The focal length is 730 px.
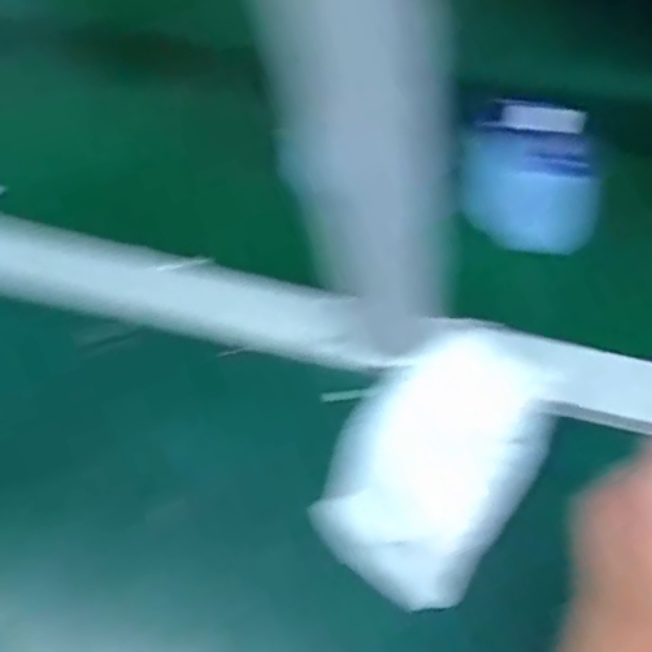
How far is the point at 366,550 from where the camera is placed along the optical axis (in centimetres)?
37.3

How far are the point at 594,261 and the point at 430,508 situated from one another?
1.011 ft

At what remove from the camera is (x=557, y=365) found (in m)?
0.41

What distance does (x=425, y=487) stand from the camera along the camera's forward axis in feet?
1.27

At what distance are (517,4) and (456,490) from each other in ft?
2.12

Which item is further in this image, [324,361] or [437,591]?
[324,361]

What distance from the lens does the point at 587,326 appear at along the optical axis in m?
0.61

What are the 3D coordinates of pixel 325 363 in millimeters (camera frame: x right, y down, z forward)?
(0, 22, 447)

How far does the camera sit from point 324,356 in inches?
17.73

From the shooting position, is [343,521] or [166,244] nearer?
[343,521]

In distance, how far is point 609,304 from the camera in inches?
23.54

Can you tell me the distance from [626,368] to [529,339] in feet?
0.19

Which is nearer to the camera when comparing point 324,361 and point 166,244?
point 324,361

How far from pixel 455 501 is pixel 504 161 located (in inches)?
7.87

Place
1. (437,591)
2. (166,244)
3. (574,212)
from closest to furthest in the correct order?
(437,591), (574,212), (166,244)

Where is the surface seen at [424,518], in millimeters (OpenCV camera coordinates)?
(52, 100, 381)

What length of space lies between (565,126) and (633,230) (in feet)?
0.62

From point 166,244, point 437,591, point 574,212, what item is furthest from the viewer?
point 166,244

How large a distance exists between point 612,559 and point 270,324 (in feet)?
0.86

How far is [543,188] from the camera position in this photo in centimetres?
43.1

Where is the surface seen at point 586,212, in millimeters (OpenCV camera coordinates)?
(158, -69, 432)

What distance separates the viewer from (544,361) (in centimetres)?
41.0

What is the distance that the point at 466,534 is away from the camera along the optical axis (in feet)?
1.24
